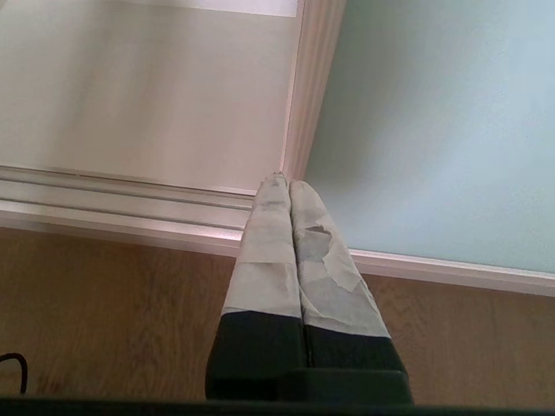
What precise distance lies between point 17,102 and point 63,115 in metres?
0.111

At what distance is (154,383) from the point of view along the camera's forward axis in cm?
59.8

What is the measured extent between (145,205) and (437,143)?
48.7cm

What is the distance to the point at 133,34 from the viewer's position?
2.649ft

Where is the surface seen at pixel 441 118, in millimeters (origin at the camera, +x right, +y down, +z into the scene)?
(143, -78, 333)

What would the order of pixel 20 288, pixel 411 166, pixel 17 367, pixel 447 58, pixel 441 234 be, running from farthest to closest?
pixel 20 288
pixel 17 367
pixel 441 234
pixel 411 166
pixel 447 58

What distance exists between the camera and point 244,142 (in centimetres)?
71.0

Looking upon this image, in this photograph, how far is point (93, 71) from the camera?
760 mm

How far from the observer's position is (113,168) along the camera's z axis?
2.219 ft

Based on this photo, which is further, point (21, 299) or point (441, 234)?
point (21, 299)

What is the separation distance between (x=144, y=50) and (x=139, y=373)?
25.53 inches

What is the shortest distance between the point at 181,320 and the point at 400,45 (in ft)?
1.808

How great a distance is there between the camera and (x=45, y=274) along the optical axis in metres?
0.658

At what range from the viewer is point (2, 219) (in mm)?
668

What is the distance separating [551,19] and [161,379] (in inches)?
25.62

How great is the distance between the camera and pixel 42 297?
0.641 metres

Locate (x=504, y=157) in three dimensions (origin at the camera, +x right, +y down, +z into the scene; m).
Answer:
(0.221, -0.049, 0.376)

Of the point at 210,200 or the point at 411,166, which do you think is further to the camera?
the point at 210,200

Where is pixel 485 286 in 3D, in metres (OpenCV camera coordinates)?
(0.373, 0.142, 0.691)

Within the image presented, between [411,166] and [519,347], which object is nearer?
[411,166]

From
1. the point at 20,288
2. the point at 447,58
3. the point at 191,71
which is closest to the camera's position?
the point at 447,58

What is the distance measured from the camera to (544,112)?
0.321 metres

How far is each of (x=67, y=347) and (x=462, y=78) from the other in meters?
0.683
